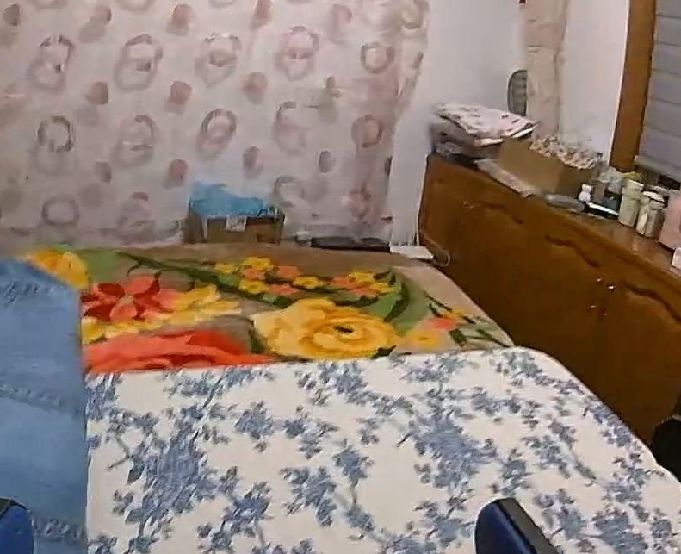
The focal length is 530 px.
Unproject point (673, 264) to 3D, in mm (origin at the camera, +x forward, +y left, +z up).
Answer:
(1348, -982, 75)

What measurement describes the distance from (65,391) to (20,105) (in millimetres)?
1827

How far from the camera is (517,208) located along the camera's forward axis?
1867 mm

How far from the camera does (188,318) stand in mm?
1103

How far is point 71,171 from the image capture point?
71.55 inches

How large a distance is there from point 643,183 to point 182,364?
175.3 cm

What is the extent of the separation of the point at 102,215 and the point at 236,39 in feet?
2.830

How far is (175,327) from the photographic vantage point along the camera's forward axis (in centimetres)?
105.8

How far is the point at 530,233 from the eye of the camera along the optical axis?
1811 mm

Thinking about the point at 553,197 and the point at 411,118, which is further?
the point at 411,118

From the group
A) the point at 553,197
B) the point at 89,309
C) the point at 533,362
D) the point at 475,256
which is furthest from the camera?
the point at 475,256

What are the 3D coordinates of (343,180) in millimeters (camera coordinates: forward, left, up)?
(2242, -21, 408)

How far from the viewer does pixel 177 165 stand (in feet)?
6.510

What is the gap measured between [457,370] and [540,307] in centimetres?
135.1

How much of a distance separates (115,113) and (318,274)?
1048 mm

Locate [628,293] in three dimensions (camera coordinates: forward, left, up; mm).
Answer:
(1409, -853, -16)

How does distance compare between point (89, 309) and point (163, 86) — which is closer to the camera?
point (89, 309)

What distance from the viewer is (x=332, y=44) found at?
6.614ft

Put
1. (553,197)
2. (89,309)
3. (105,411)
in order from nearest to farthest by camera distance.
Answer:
1. (105,411)
2. (89,309)
3. (553,197)

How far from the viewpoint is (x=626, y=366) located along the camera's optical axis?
1.404 metres

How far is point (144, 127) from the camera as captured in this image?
1879 mm

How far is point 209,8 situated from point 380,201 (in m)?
1.081

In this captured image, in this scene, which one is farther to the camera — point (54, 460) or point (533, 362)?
point (533, 362)
